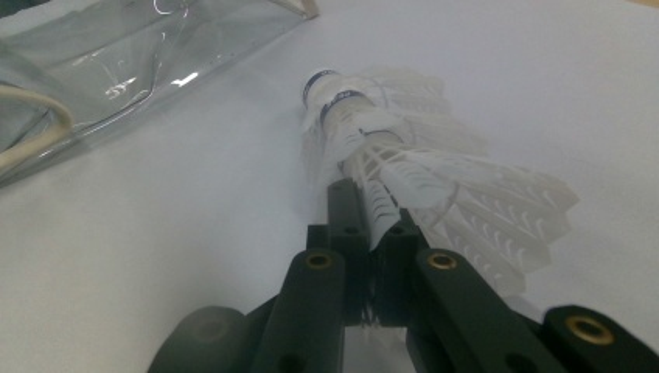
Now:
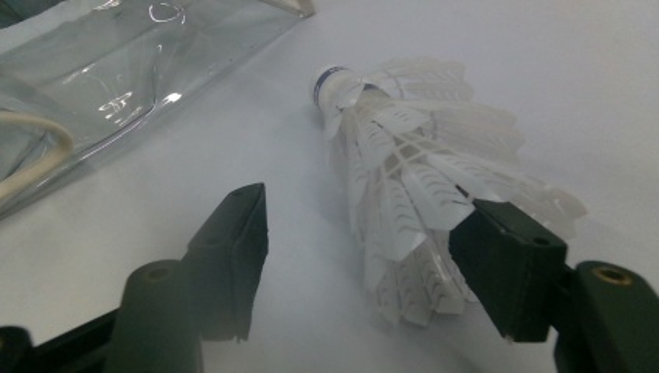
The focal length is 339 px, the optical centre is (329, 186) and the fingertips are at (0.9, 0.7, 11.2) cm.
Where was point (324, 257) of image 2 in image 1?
[292, 248]
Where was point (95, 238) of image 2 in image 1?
[83, 213]
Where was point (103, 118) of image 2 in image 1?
[103, 101]
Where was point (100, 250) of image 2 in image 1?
[86, 225]
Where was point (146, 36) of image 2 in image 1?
[150, 28]
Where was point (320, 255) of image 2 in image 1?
[289, 246]
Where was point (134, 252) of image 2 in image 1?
[118, 229]
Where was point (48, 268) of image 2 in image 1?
[37, 237]
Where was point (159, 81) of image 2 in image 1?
[158, 70]
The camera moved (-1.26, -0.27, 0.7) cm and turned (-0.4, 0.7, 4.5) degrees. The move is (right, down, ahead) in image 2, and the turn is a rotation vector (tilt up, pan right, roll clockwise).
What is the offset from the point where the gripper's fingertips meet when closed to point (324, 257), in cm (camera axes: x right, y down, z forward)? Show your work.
Same point in image 1: (292, 248)
Lens distortion: small
Corrected for the turn = (292, 248) rotated by (0.4, -0.7, -4.5) degrees = (293, 249)
Disparity in x = 293 - 324 = -31 px
Pixels from centre = 293 - 329 = -36 px
Depth = (focal length · move right - pixels from centre · move ahead) / disparity = (339 · (-1.26) - (-36) · 0.7) / (-31) = (-427.14 - (-25.2)) / (-31) = -401.94 / (-31) = 13.0 cm
Right of the camera = (x - centre x) · depth / focal length = (324 - 329) · 13.0 / 339 = -0.2 cm
Down from the camera = (y - centre y) · depth / focal length = (257 - 186) · 13.0 / 339 = 2.7 cm
Offset = (right, down, depth) - fingertips = (-0.2, 2.7, 13.0) - (0.9, 0.7, 11.2) = (-1.1, 2.0, 1.8) cm
Would closing now pinch that exact spot? no
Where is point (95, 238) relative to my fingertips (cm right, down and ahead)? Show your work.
Same point in image 1: (83, 213)
Lens distortion: small
Corrected for the turn = (83, 213) rotated by (0.4, -0.7, -4.5) degrees = (80, 230)
Disparity in x = 80 - 95 = -15 px
Pixels from centre = 80 - 329 = -249 px
Depth = (focal length · move right - pixels from centre · move ahead) / disparity = (339 · (-1.26) - (-249) · 0.7) / (-15) = (-427.14 - (-174.3)) / (-15) = -252.84 / (-15) = 16.9 cm
Right of the camera = (x - centre x) · depth / focal length = (95 - 329) · 16.9 / 339 = -11.7 cm
Down from the camera = (y - centre y) · depth / focal length = (238 - 186) · 16.9 / 339 = 2.6 cm
Offset = (right, down, depth) - fingertips = (-11.7, 2.6, 16.9) - (0.9, 0.7, 11.2) = (-12.6, 1.9, 5.7) cm
Would closing now pinch that exact spot? no
